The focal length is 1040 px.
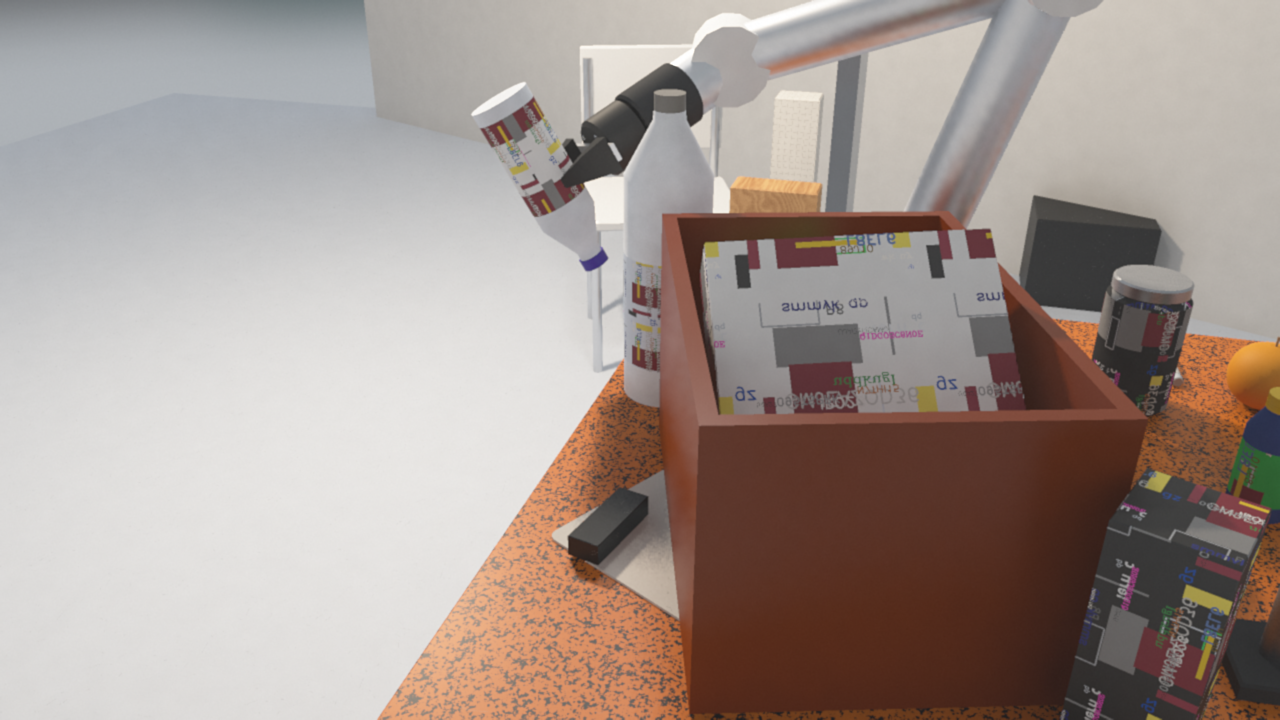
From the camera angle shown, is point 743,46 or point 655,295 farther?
point 743,46

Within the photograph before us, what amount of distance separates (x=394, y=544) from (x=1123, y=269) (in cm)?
166.9

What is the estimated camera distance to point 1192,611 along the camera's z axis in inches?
21.92

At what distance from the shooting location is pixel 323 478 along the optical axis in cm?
250.0

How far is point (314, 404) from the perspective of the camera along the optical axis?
2830 mm

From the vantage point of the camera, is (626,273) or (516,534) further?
(626,273)

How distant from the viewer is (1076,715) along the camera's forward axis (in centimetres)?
62.6

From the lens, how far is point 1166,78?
10.429 feet

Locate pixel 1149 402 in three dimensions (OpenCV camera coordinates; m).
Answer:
(0.509, 0.042, 1.038)

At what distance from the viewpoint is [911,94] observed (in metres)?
3.73

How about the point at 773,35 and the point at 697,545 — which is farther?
the point at 773,35

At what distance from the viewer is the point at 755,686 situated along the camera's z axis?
679mm

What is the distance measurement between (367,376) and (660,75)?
204.9 centimetres

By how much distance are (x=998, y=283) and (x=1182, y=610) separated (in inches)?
10.14

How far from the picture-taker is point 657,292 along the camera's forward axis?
1011mm

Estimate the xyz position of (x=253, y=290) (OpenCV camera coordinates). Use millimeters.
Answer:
(-1321, -238, 3550)

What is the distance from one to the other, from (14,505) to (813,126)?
86.50 inches

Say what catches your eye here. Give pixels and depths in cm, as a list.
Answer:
- jar (1144, 332): 100.7 cm
- bottle (541, 171): 107.5 cm
